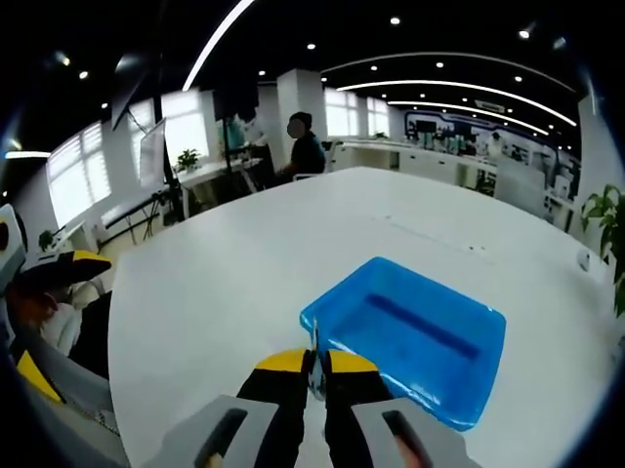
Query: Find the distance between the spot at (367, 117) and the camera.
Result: approximately 4.922 meters
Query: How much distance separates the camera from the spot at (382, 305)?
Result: approximately 0.227 meters
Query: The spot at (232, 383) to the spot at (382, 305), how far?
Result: approximately 0.184 meters
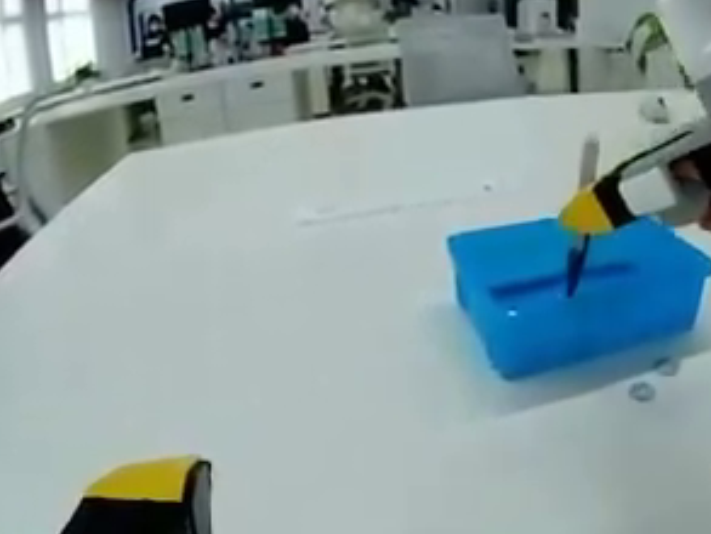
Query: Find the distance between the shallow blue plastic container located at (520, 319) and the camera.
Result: approximately 0.287 meters
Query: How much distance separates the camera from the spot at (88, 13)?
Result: approximately 5.009 meters
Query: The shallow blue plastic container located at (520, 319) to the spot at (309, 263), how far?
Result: approximately 0.256 meters
